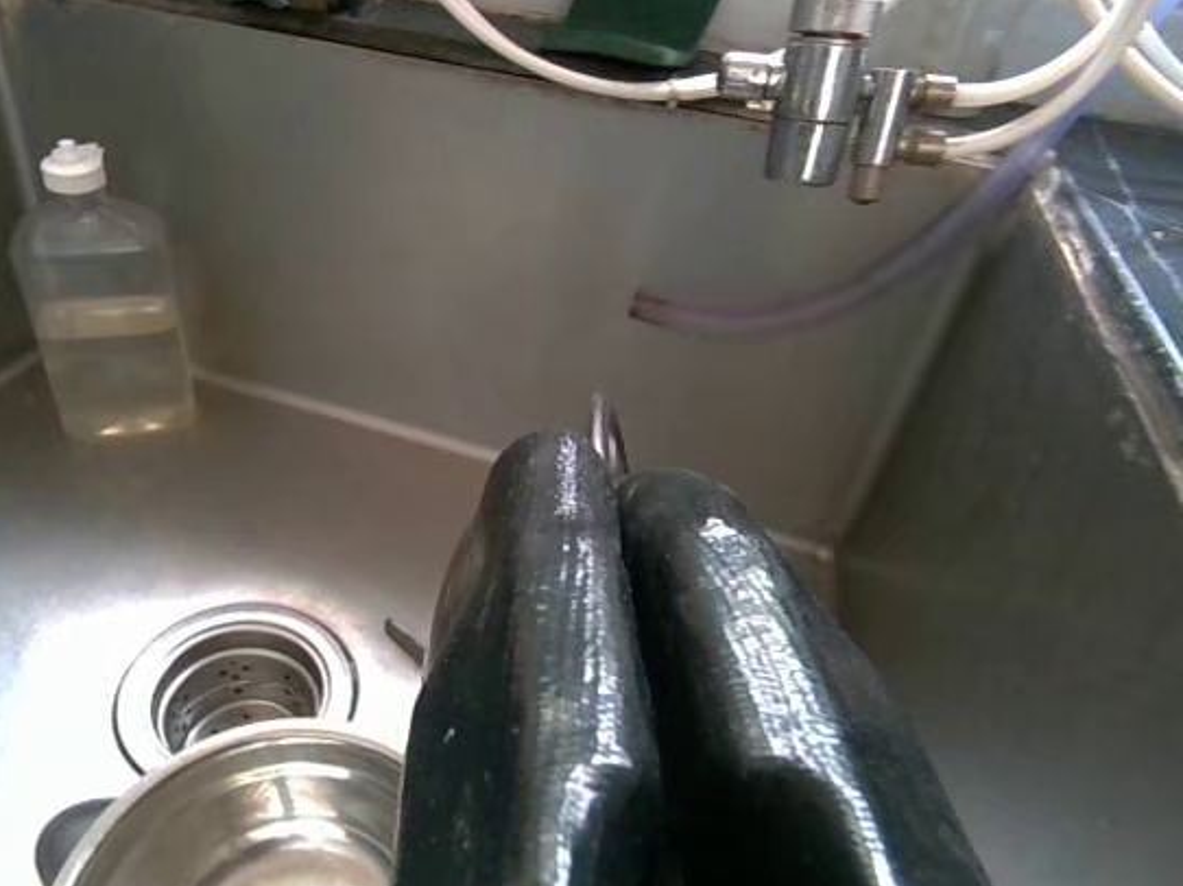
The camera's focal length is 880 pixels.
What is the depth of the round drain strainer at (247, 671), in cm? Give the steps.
Actual size: about 10.5 cm
Edges: (116, 706), (342, 647)
Apparent size = sqrt((342 - 116)^2 + (706 - 647)^2) = 234 px
Depth = focal length * actual size / apparent size = 880 * 10.5 / 234 = 39.5 cm
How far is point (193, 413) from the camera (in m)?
0.55
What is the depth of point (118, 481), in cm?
51.0
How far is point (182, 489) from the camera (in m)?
0.51
